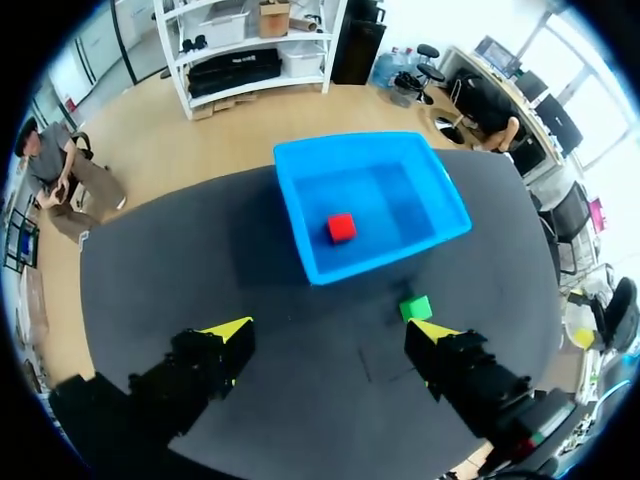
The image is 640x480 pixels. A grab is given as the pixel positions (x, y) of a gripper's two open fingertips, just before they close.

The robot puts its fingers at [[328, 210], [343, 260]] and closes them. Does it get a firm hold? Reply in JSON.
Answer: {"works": true}

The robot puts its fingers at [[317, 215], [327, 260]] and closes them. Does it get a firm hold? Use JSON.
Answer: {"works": false, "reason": "blocked"}

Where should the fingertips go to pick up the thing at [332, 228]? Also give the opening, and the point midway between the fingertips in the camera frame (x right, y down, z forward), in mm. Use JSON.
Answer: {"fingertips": [[334, 213], [343, 257]], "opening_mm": 61, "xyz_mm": [12, -13, 272]}

